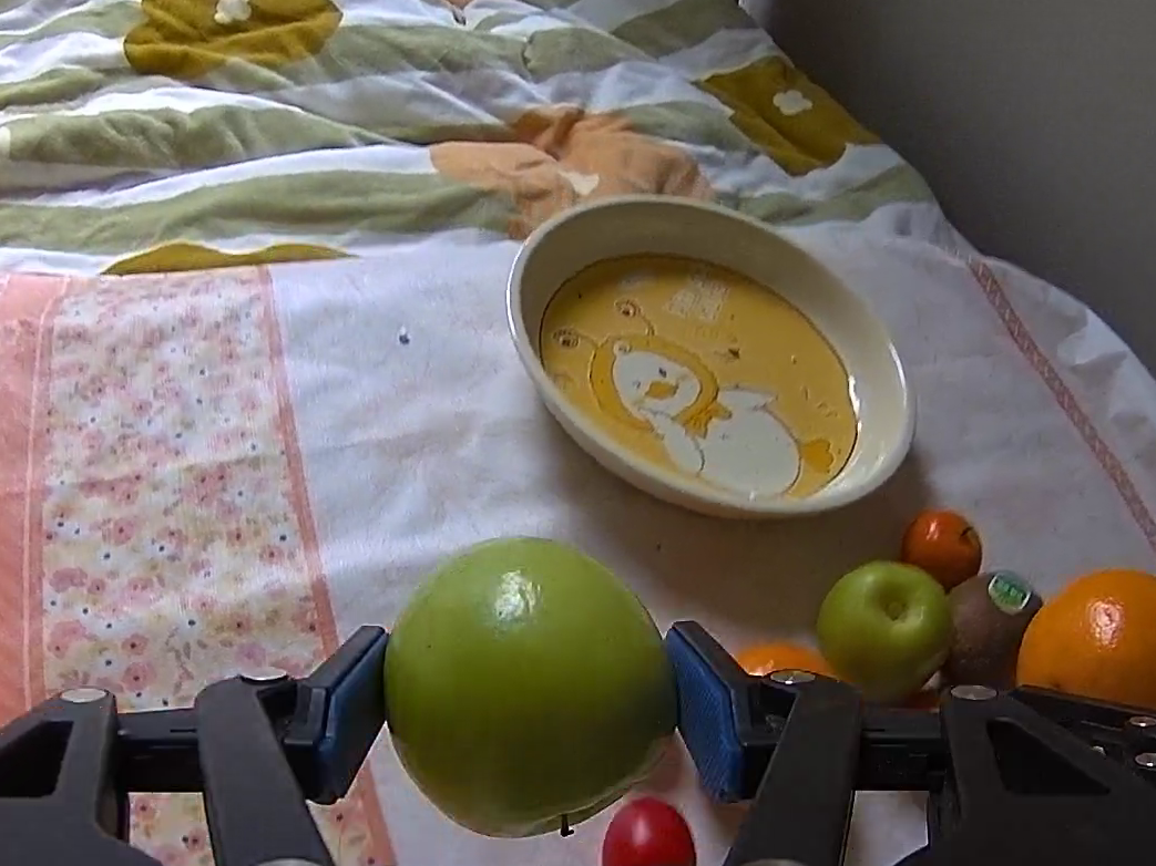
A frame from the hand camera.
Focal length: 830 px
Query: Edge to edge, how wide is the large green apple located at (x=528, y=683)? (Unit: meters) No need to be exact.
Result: 0.05 m.
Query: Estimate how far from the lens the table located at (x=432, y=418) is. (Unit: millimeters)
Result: 348 mm.
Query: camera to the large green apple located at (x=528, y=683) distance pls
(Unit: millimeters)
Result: 121 mm.
